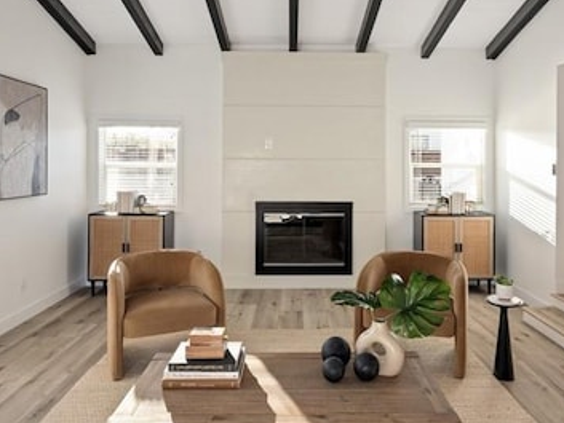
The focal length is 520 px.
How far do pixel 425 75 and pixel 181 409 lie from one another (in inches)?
198

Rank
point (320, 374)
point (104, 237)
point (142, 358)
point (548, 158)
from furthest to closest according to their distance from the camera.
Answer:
1. point (104, 237)
2. point (548, 158)
3. point (142, 358)
4. point (320, 374)

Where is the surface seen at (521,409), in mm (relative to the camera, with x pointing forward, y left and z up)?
(2964, -1356, -1112)

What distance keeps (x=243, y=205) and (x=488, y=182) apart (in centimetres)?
291

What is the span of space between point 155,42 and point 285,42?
57.5 inches

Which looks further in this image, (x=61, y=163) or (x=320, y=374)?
(x=61, y=163)

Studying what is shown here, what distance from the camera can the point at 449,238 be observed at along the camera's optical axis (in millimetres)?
5622

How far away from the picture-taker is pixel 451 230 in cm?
562

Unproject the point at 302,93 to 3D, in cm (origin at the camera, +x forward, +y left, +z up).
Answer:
(597, -25, 138)

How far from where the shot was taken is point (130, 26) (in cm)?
562

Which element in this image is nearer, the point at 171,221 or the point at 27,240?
the point at 27,240

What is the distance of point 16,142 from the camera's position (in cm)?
453

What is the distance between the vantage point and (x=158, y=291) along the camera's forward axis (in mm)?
3907

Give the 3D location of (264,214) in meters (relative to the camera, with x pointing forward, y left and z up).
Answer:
(6.07, 0.20, -0.03)

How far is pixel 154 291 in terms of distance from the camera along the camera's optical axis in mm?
3907

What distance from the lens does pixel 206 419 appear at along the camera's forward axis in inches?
80.3

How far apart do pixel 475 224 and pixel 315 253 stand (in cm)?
181

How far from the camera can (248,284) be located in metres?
6.10

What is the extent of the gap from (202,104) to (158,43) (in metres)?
0.83

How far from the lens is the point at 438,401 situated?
215 centimetres

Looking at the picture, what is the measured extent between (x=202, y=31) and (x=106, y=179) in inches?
82.3

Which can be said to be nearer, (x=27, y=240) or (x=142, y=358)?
(x=142, y=358)

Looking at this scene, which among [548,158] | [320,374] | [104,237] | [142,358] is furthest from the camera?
[104,237]
